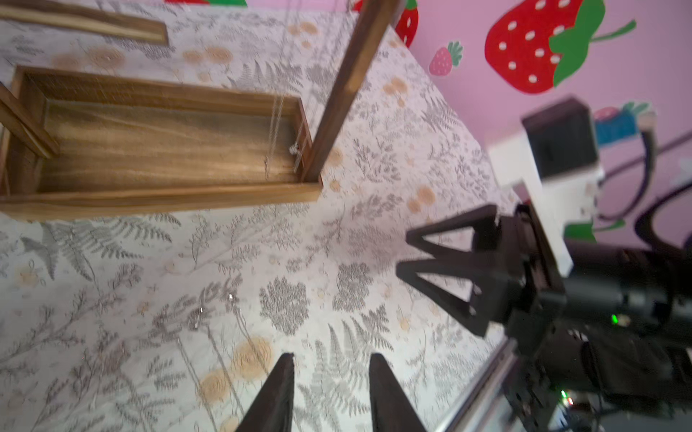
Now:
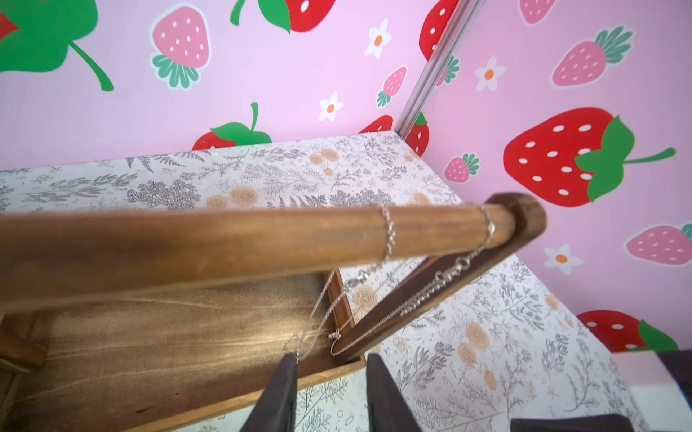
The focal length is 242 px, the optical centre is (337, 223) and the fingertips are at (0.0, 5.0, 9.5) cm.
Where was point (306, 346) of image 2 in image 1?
[277, 178]
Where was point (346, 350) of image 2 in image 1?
[306, 169]
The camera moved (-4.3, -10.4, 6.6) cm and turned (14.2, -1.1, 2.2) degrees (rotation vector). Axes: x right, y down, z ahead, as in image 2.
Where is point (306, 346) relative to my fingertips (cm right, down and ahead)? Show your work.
In image 1: (277, 178)
Lens distortion: small, but non-square pixels can throw off triangulation
Estimated depth ≈ 27.8 cm
Right of the camera ≈ -3.5 cm
Down from the camera ≈ 13.2 cm
Offset = (right, down, depth) − fingertips = (-3.5, 13.2, 27.8) − (0.0, 5.0, 9.5) = (-3.5, 8.2, 18.3) cm
Would closing now pinch that exact spot? no
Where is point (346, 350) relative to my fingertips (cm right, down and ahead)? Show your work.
In image 1: (306, 169)
Lens distortion: small, but non-square pixels can throw off triangulation
Estimated depth ≈ 25.4 cm
Right of the camera ≈ 1.0 cm
Down from the camera ≈ 12.4 cm
Offset = (right, down, depth) − fingertips = (1.0, 12.4, 25.4) − (0.0, 5.0, 9.5) = (1.0, 7.4, 15.9) cm
Would closing now pinch that exact spot? no
